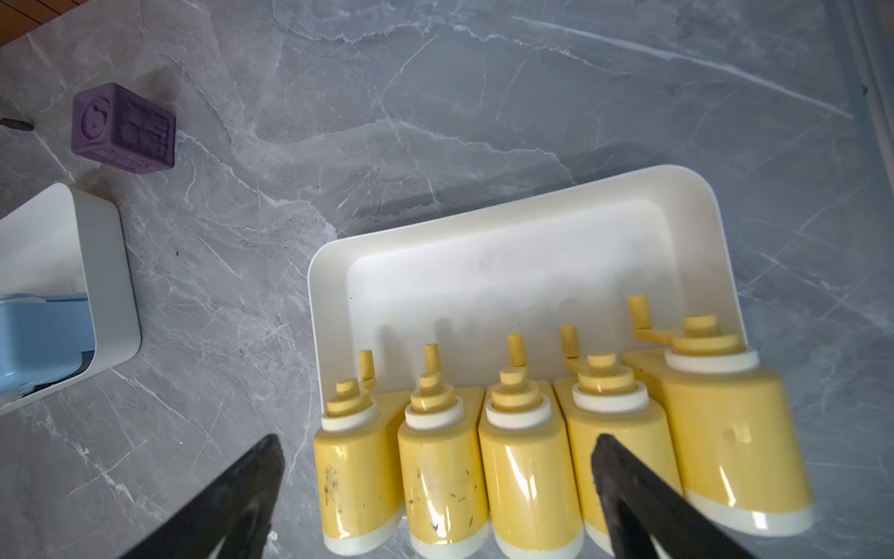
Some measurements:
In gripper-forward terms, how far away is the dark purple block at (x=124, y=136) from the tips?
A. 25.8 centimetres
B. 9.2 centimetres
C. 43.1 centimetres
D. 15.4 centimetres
A. 25.8 centimetres
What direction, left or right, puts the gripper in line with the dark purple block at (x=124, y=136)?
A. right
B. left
B. left
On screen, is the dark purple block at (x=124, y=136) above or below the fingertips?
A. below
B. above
B. above
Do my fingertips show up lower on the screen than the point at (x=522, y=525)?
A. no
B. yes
A. no
